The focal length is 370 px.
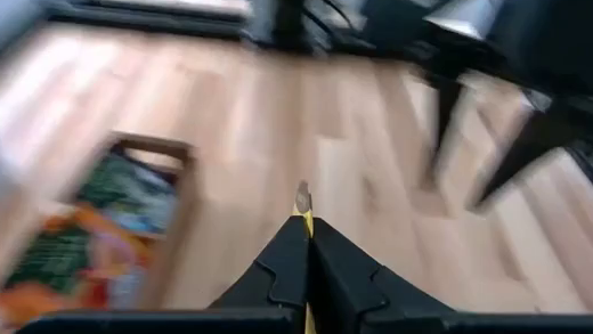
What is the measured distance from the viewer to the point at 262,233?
1.066ft

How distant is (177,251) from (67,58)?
355mm

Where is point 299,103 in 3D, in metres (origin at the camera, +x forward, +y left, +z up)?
(0.473, -0.003, 0.081)

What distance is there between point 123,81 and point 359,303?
47.9 cm

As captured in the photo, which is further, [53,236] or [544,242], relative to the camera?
[544,242]

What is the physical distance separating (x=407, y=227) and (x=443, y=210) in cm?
4.9

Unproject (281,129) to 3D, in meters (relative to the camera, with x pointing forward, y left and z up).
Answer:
(0.431, 0.018, 0.044)

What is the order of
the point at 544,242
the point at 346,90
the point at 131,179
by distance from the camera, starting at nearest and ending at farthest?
the point at 131,179 → the point at 544,242 → the point at 346,90

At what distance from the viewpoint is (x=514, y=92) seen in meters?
0.561

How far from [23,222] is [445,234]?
1.229 ft

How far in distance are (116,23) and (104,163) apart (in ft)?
1.212

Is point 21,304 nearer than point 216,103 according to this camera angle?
Yes

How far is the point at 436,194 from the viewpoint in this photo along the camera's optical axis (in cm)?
38.8

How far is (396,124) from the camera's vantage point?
46.7 centimetres

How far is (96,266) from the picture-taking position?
22.1 centimetres

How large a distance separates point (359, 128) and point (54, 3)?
50.0 cm

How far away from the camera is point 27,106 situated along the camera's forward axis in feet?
1.322

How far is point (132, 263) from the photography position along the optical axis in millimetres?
242

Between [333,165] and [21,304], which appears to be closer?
[21,304]

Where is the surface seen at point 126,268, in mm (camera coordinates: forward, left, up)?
(237, 113, -67)

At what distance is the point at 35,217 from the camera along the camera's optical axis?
0.998 feet

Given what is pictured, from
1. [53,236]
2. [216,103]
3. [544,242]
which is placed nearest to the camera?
[53,236]

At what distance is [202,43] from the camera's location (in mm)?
551
